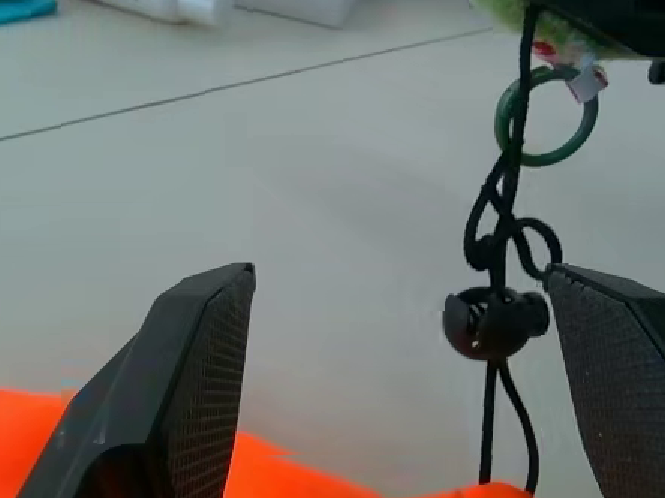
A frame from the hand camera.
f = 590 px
Question: Tell me the distance from the camera to the spot at pixel (363, 20). Answer in a sentence.
Answer: It's 47 centimeters away.

Question: Tell me the distance from the camera to the spot at pixel (228, 335). Answer in a sentence.
Answer: It's 9 centimeters away.

Question: Tell me the distance from the camera to the spot at pixel (162, 361). Answer in a sentence.
Answer: It's 7 centimeters away.

